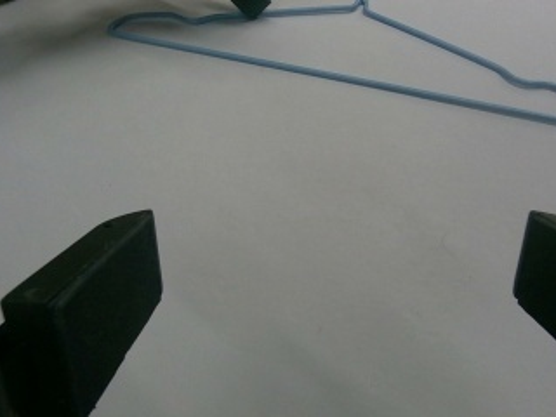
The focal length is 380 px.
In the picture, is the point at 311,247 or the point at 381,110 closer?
the point at 311,247

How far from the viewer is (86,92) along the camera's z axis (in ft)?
0.938

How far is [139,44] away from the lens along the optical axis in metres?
0.320

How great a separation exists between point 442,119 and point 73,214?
0.802 ft

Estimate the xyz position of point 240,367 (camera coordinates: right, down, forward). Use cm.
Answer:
(-1.7, 7.2, 17.3)

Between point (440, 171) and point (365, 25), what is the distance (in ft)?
0.552

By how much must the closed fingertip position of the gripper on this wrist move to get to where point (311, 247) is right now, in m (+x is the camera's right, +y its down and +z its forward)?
(0.003, 0.015, 0.095)

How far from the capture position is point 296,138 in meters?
0.253

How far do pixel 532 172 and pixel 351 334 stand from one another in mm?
158

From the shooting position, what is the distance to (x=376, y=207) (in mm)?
219

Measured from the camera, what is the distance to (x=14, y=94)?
28.7 centimetres

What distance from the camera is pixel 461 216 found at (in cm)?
21.3

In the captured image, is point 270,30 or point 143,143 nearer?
point 143,143

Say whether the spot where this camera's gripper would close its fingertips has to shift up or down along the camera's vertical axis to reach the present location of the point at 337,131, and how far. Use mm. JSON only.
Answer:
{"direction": "up", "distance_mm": 59}

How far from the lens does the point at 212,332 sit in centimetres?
18.3

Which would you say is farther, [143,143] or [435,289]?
[143,143]

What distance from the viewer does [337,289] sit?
7.56 inches

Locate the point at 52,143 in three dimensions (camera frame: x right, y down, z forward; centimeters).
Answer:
(-14.9, -4.3, 25.8)

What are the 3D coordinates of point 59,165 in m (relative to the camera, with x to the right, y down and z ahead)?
(-0.138, -0.027, 0.247)

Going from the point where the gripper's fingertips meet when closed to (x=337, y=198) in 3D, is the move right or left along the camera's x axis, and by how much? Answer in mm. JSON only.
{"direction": "right", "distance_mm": 20}

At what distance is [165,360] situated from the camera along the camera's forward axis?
0.579 feet

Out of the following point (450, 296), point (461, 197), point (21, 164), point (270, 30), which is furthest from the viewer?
point (270, 30)

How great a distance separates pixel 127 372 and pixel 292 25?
29.3 cm

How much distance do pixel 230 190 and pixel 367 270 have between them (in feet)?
0.307

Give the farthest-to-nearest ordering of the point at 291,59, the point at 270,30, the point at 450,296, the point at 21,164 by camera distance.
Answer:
the point at 270,30 > the point at 291,59 > the point at 21,164 > the point at 450,296

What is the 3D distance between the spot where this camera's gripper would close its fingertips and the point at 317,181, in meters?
0.122

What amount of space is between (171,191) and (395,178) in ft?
0.450
